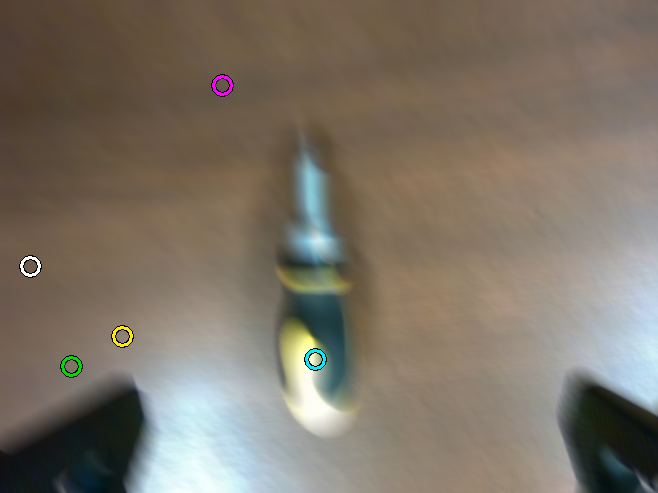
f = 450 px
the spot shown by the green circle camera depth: 221mm
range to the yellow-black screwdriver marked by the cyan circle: 174mm
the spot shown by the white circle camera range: 212mm
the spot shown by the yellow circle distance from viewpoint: 215mm
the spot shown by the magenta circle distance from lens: 185mm
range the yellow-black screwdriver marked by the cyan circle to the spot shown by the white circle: 141mm
